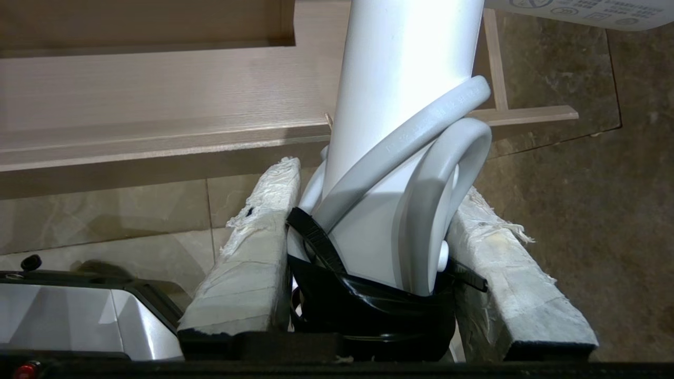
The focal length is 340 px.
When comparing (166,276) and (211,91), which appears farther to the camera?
(166,276)

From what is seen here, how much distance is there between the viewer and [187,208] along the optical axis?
0.682m

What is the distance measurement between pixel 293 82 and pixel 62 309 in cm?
44.6

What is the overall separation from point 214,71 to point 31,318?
40.4 centimetres

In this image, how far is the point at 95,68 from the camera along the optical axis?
17.83 inches

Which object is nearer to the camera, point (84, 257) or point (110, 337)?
point (110, 337)

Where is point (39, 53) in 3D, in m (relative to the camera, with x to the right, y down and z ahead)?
(-0.386, -0.178, 0.439)

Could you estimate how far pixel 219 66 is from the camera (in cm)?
48.7

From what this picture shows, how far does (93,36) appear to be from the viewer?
0.425m

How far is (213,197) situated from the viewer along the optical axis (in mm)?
692

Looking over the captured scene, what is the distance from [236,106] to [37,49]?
0.841ft

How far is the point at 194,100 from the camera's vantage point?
1.568 feet

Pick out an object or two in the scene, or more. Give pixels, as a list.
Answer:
- coiled white cord (442,168)
- white hair dryer (400,106)

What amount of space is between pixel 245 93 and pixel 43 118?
259mm

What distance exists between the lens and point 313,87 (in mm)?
512

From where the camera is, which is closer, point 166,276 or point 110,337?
point 110,337

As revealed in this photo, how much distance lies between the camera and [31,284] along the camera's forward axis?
1.477 feet

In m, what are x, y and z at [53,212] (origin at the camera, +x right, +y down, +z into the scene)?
(-0.539, 0.042, 0.641)
